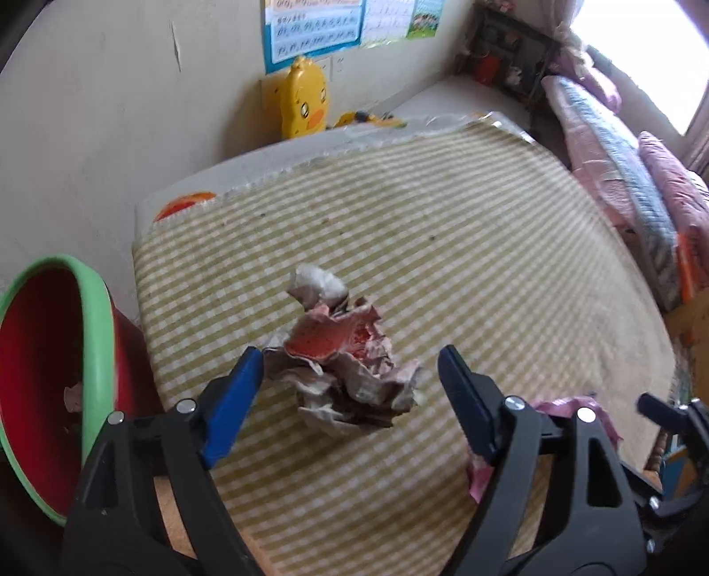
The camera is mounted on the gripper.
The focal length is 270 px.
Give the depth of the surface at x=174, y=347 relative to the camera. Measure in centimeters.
14.3 cm
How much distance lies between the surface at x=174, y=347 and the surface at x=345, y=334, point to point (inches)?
4.6 in
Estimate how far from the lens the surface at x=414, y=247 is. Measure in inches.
7.8 in
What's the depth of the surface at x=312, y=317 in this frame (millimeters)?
104 mm
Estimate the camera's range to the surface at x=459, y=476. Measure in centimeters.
12.5 cm
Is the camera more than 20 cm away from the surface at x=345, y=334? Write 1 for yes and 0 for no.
0
